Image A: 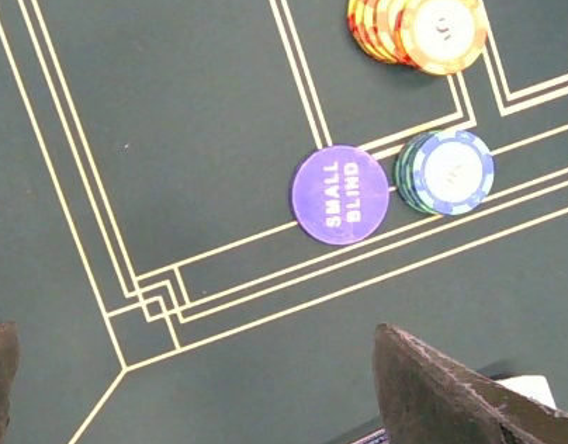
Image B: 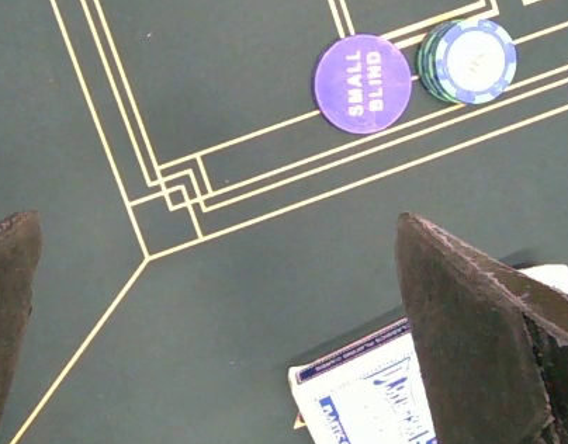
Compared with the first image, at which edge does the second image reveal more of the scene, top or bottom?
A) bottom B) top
A
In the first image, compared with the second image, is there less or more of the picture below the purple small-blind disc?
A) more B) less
B
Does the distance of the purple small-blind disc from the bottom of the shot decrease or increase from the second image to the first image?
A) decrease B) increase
A
